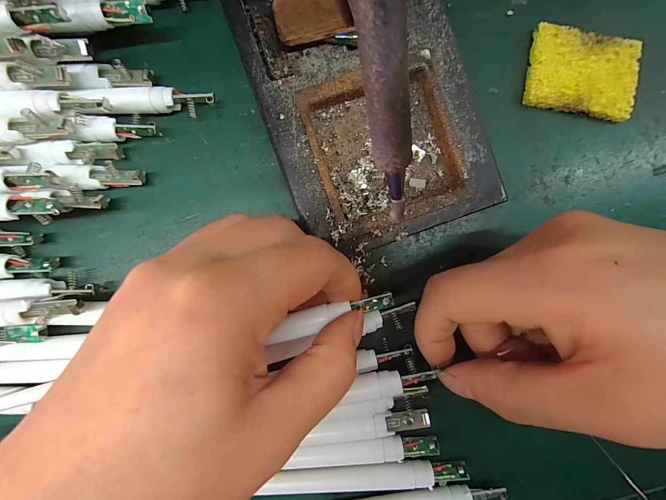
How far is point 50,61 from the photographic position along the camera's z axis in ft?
0.451

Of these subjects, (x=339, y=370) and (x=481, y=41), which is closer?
(x=339, y=370)

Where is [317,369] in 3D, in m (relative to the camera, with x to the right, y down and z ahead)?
(-0.005, 0.039, 0.100)

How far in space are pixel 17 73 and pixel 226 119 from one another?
86mm

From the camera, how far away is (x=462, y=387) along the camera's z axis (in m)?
0.122

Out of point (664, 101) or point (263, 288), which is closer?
point (263, 288)

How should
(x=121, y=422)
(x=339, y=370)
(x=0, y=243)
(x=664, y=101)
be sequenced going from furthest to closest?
1. (x=664, y=101)
2. (x=0, y=243)
3. (x=339, y=370)
4. (x=121, y=422)

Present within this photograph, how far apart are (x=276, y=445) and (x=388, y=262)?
3.88 inches

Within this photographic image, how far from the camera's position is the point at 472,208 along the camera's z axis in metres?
0.150

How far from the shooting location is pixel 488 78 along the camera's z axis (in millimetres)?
161

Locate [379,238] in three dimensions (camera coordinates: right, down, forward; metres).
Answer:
(0.023, -0.006, 0.148)

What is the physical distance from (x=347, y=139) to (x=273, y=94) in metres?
0.041

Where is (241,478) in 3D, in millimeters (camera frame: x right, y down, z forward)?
(-25, 61, 82)

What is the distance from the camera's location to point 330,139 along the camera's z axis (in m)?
0.155

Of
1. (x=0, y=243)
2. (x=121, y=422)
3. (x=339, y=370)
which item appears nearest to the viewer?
(x=121, y=422)

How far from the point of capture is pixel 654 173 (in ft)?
0.539

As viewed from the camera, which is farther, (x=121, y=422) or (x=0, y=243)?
(x=0, y=243)

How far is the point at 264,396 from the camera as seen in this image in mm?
89

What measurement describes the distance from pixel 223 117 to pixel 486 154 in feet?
0.438

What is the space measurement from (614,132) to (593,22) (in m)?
0.058

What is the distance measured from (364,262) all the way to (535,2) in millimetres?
166

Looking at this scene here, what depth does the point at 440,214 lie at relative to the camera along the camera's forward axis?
5.88 inches

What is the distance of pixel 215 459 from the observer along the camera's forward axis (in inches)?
2.94
